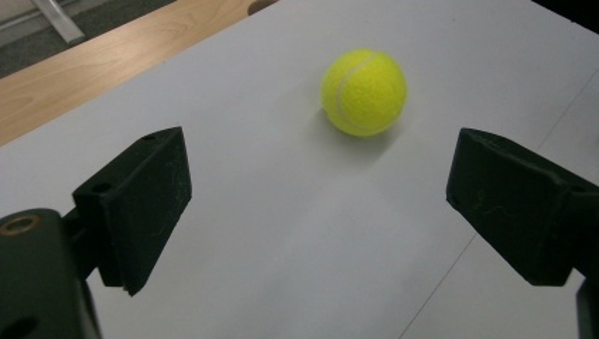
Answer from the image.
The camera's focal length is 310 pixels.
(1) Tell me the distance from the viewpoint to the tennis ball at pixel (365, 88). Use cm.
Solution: 21.2 cm.
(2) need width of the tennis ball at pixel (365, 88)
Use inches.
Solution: 2.4 in.
